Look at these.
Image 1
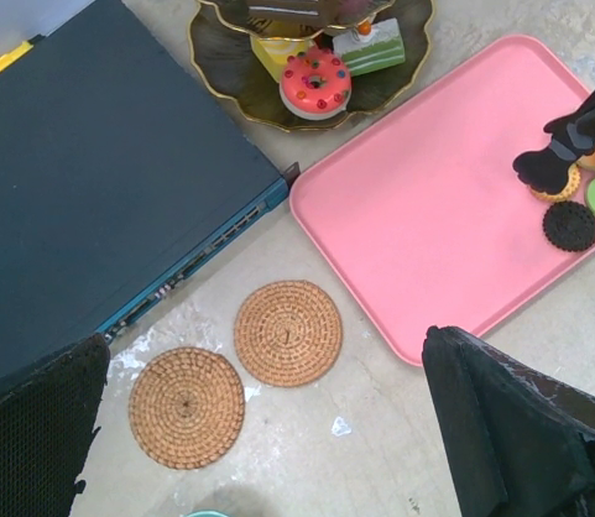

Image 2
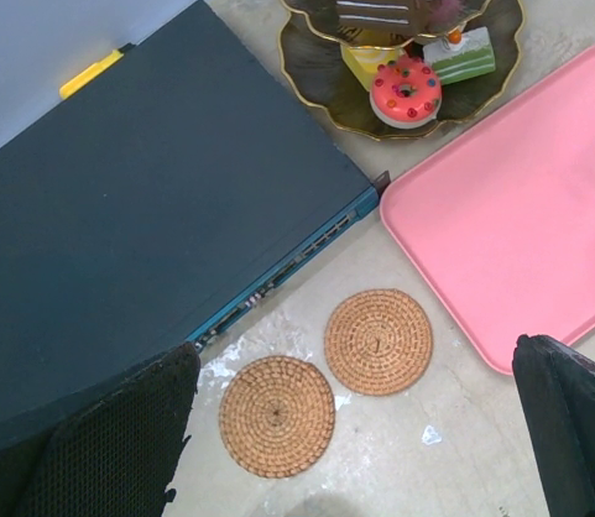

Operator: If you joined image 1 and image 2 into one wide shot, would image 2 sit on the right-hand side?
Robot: no
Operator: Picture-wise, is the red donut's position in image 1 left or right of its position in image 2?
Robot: left
